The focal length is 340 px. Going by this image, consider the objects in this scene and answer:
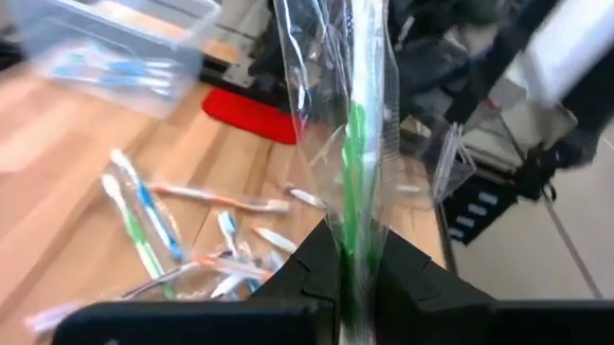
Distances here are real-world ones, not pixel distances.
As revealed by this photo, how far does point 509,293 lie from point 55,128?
1.95 meters

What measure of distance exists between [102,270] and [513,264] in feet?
6.81

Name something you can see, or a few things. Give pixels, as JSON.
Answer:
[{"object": "wrapped green toothbrush", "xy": [355, 135]}]

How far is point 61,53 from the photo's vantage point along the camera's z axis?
1.634 feet

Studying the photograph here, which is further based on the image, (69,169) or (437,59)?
(437,59)

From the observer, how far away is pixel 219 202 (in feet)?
1.54

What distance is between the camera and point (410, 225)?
0.56 meters

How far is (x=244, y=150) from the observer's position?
560 mm

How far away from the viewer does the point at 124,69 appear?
50.8cm

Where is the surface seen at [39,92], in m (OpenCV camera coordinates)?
(-0.388, -0.116, 0.506)

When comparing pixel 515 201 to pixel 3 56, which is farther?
pixel 515 201

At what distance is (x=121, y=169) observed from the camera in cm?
44.7

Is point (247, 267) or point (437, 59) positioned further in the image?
point (437, 59)

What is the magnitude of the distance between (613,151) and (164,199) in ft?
15.90

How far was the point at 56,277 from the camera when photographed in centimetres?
34.3

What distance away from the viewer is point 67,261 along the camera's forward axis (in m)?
0.36

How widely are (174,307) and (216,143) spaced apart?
0.54 meters

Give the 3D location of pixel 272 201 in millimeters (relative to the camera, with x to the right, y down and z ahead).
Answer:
(-49, 42, 501)
